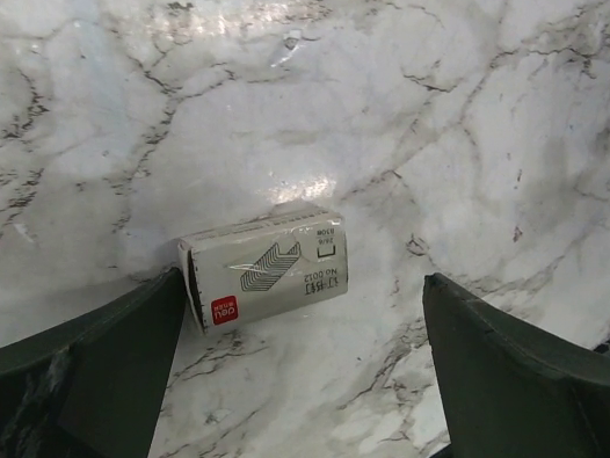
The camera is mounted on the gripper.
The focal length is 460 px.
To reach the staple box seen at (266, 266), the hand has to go left.
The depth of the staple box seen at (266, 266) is 150 mm.
